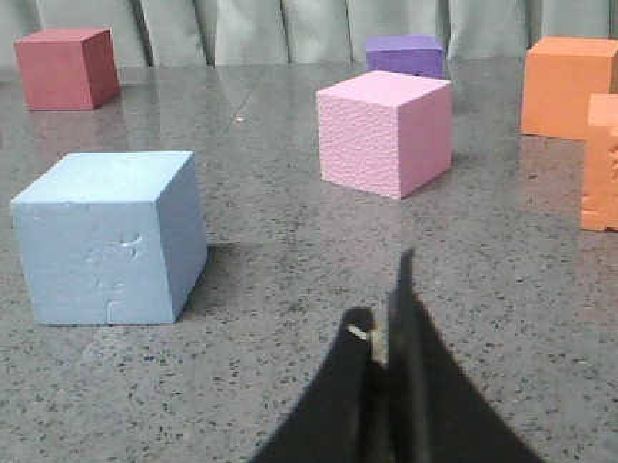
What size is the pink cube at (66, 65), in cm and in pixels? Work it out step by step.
Physical size ≈ 7.1 cm
Edges: (60, 29), (74, 109)
Size in the image = √((74 − 60)² + (109 − 29)²) = 81 px
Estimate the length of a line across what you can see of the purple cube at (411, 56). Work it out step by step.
Physical size ≈ 5.8 cm
Edges: (366, 56), (442, 56)
Size in the image = 442 − 366 = 76 px
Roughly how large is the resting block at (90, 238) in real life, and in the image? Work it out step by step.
Physical size ≈ 8.3 cm
Edges: (18, 240), (205, 236)
Size in the image = √((205 − 18)² + (240 − 236)²) = 187 px
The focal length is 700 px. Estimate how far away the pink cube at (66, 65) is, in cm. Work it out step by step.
Depth = focal length × physical size ÷ size in the image = 700 × 7.1 ÷ 81 = 61.4 cm
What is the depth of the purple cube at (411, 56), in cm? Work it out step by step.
Depth = focal length × physical size ÷ size in the image = 700 × 5.8 ÷ 76 = 53.4 cm
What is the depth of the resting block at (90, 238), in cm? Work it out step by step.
Depth = focal length × physical size ÷ size in the image = 700 × 8.3 ÷ 187 = 31.1 cm
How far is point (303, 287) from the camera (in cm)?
33.1
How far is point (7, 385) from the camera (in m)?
0.273
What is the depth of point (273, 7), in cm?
75.1
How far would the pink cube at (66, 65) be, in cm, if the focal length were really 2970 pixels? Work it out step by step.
Depth = focal length × physical size ÷ size in the image = 2970 × 7.1 ÷ 81 = 260.3 cm
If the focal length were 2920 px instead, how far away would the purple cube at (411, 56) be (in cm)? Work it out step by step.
Depth = focal length × physical size ÷ size in the image = 2920 × 5.8 ÷ 76 = 222.8 cm
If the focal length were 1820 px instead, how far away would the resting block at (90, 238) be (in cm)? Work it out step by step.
Depth = focal length × physical size ÷ size in the image = 1820 × 8.3 ÷ 187 = 80.8 cm
